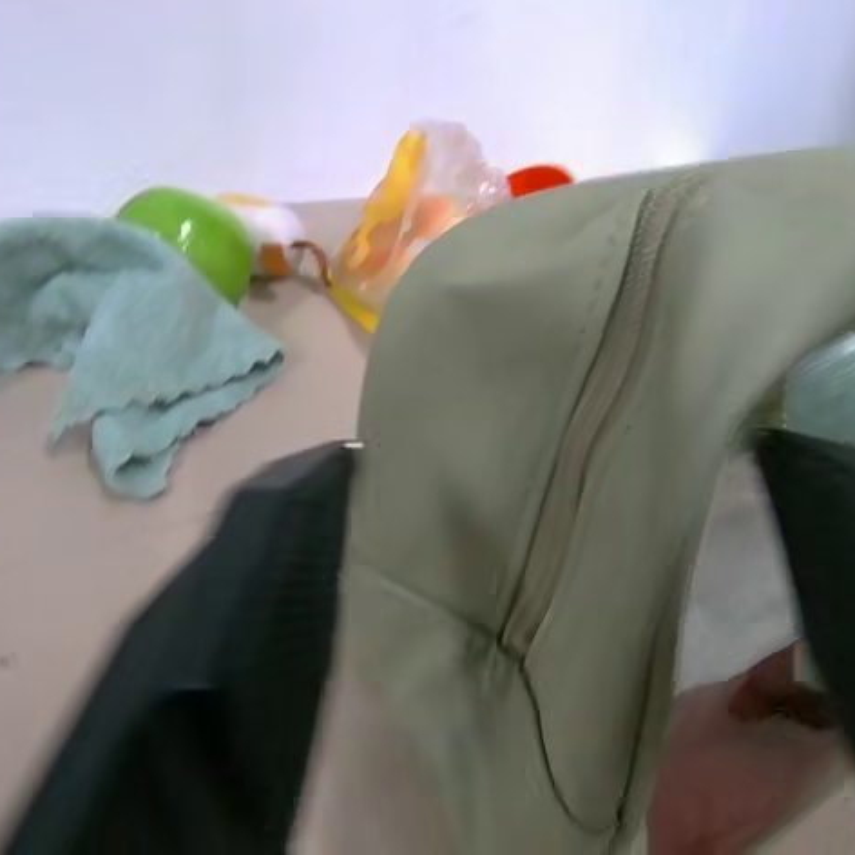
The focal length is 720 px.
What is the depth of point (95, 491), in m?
0.278
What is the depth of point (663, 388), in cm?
10.2
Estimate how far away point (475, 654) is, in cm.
13.9
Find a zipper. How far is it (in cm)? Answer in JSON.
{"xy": [607, 379], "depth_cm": 10.9}
